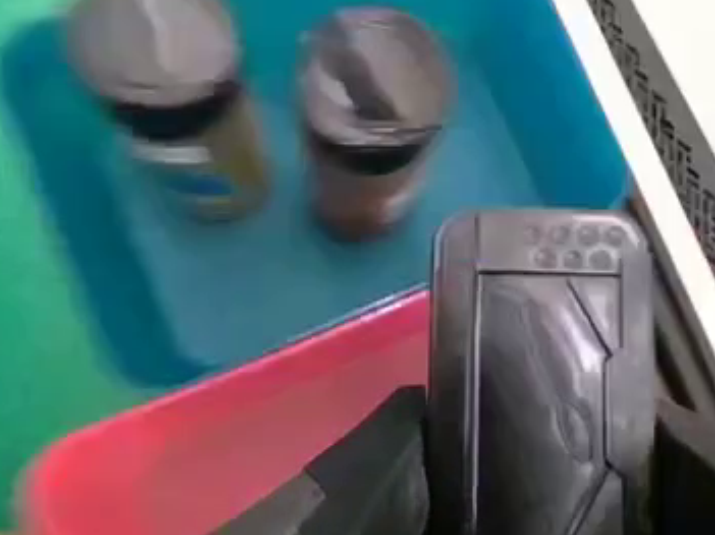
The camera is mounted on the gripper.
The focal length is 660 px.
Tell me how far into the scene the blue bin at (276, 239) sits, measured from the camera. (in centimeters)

~28.9cm

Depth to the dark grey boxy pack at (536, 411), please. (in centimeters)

~8.3cm

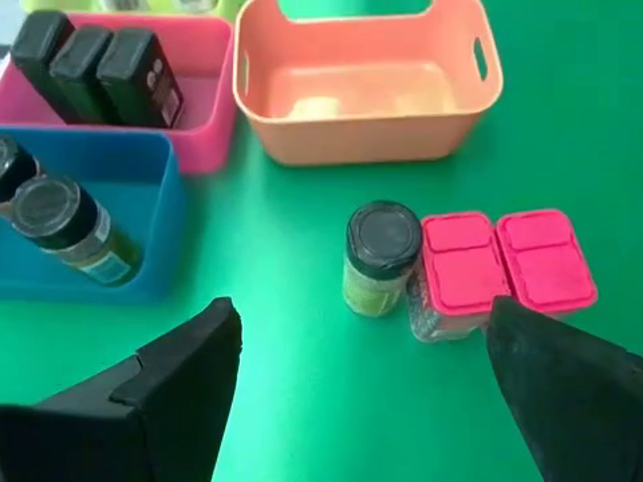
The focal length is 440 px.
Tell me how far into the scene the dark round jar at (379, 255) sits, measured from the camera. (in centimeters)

~24.7cm

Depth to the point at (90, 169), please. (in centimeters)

~37.8cm

